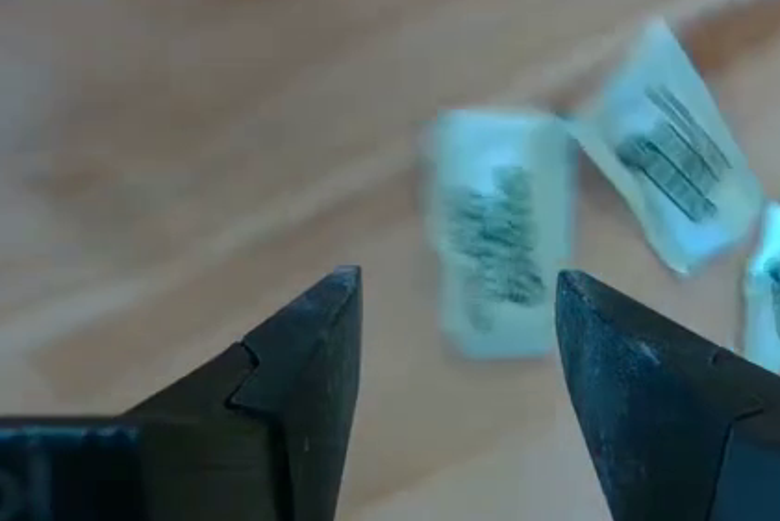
Ignore everything else; how wide is the thin packet seen at 501,152 (cm)? Reply in plain English.
Somewhere near 3.8 centimeters.
